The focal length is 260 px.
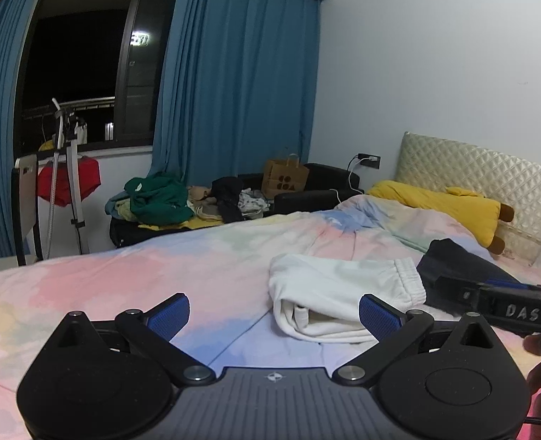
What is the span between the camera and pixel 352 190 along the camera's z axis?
1.841 metres

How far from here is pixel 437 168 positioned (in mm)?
1387

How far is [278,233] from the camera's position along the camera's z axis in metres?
0.901

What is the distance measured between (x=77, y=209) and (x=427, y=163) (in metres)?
2.041

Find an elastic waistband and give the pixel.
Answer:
[410,282]

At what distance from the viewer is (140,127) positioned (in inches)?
70.25

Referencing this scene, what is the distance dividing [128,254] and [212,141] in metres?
1.387

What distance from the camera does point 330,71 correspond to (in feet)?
6.457

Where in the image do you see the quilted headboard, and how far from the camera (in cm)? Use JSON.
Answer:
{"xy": [484, 177], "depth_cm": 113.8}

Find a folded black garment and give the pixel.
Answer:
[460,266]

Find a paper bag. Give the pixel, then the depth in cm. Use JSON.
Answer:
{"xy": [285, 179], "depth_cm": 197.4}

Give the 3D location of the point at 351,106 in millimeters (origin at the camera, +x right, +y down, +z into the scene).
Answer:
(630, -895, 1872)

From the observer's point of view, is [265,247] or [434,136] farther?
[434,136]

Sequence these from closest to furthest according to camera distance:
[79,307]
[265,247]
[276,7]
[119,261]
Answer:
[79,307] → [119,261] → [265,247] → [276,7]

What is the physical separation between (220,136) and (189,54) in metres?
0.694

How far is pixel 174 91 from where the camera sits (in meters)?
1.595

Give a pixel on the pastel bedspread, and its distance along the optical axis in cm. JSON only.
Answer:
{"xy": [149, 266], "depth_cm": 63.4}

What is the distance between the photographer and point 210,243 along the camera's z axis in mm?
781

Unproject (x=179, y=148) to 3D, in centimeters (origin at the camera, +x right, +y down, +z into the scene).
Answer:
(-65.6, -52.4, 178.8)

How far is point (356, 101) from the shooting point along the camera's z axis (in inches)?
71.96

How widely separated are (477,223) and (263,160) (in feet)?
5.311

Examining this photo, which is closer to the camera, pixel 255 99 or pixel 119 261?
pixel 119 261
